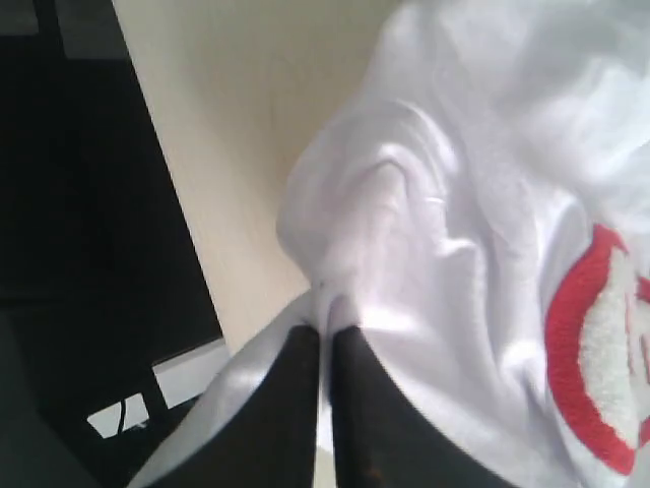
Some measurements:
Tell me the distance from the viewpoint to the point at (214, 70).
approx. 25.8 centimeters
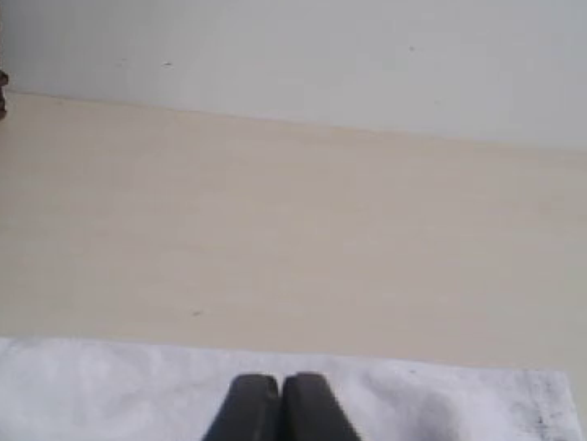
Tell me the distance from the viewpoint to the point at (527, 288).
approx. 52.4 centimeters
